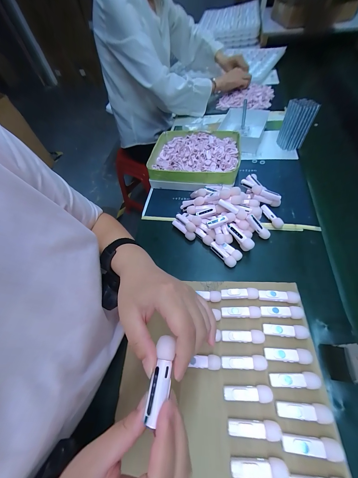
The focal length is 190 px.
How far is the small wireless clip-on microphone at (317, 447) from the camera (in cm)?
22.9
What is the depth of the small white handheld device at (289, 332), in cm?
29.6
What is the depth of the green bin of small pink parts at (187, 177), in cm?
51.6
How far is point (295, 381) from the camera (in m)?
0.255
